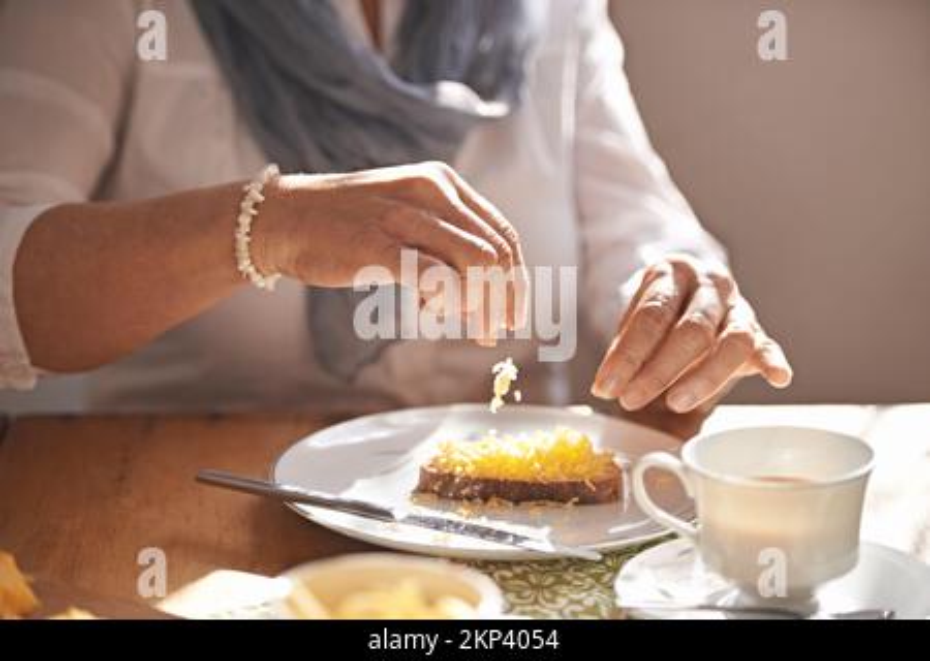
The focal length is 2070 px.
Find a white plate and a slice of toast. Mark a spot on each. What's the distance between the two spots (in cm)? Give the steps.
White plate: at (414, 443), depth ≈ 130.0 cm
Slice of toast: at (521, 488), depth ≈ 119.2 cm
Offset across the image ≈ 6.8 cm
Depth offset = 130.0 - 119.2 = 10.8 cm
Distance = √(offset across the image² + depth offset²) = √(6.8² + 10.8²) = 12.8 cm
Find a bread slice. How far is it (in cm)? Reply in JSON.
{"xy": [523, 469], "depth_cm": 119.4}
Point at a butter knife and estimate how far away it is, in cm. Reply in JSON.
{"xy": [391, 517], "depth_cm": 113.4}
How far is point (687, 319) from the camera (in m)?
1.280
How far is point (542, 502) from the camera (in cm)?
119.4
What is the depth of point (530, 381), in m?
1.642
